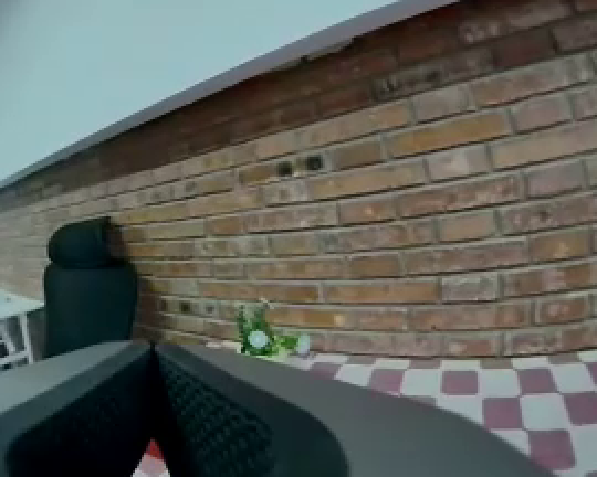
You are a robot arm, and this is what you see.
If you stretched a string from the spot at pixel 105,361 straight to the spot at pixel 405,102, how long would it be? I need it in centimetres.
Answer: about 70.7 cm
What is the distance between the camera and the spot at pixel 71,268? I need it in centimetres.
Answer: about 101.5 cm
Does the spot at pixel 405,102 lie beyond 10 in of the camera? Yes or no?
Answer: yes
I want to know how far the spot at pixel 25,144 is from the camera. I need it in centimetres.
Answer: about 99.2 cm
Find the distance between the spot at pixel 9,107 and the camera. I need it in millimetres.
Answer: about 1002 mm
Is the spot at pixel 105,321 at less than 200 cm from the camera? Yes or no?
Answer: yes
